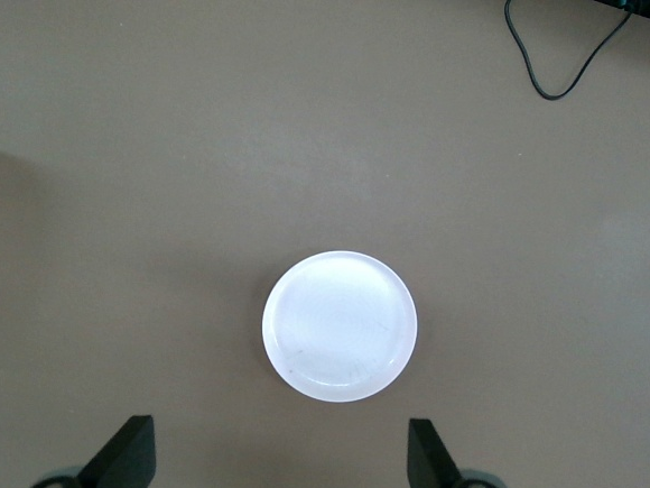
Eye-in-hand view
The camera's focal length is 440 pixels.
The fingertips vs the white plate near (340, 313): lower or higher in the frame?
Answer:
Lower.
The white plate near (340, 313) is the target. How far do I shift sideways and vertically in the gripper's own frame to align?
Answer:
Right by 1.8 inches and down by 1.3 inches.
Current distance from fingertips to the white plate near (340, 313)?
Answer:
Approximately 14.5 inches.
